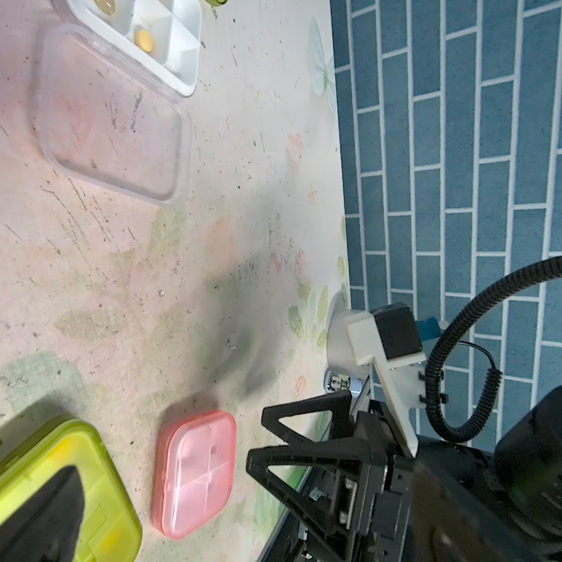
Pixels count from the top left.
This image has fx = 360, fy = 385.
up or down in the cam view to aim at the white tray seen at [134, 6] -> up
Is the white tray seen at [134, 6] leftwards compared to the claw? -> yes
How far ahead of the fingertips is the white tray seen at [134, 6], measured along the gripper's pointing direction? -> approx. 17.7 centimetres
